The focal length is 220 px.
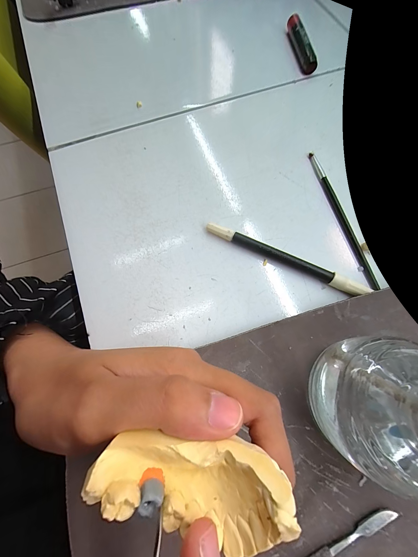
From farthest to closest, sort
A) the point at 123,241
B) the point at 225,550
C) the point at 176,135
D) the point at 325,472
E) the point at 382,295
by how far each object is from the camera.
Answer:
the point at 176,135, the point at 123,241, the point at 382,295, the point at 325,472, the point at 225,550

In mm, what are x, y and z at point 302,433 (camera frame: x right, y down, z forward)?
(61, 101, 140)

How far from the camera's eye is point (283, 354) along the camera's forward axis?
0.509 ft

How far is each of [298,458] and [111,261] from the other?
19.4 cm

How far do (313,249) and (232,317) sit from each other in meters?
0.09

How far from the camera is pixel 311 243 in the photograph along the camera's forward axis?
185 millimetres

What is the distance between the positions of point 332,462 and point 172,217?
0.694ft

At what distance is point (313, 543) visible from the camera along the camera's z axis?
0.404 ft

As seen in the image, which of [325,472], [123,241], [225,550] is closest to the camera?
[225,550]

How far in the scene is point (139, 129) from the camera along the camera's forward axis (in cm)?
22.6

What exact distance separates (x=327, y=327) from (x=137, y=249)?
163 millimetres

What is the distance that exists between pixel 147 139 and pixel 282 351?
23.6 centimetres

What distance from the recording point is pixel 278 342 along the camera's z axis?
15.6 centimetres

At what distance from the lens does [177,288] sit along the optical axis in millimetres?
173

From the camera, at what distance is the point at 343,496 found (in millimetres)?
130

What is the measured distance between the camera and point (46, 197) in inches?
44.10

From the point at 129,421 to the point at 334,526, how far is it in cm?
14.7

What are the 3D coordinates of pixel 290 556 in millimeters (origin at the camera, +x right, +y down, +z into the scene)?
(46, 158, 122)

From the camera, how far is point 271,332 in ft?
0.51

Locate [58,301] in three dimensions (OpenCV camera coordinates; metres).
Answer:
(-0.134, 0.020, 0.191)

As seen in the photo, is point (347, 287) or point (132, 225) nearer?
point (347, 287)

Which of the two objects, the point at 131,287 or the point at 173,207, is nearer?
the point at 131,287
